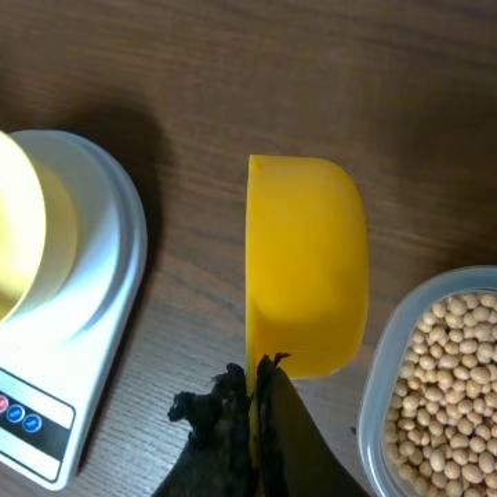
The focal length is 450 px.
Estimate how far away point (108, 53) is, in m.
0.32
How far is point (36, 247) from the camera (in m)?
0.22
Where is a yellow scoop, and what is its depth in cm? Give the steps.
Position in the image: (305, 218)
Edge pixels: (307, 159), (307, 377)
Size in pixels = 377 - 159 = 218 px
Actual size ≈ 5.7 cm
Depth = focal length · actual size / size in pixels = 450 · 5.7 / 218 = 11.8 cm
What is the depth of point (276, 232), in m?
0.11
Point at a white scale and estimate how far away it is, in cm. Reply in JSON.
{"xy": [4, 387], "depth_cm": 29.4}
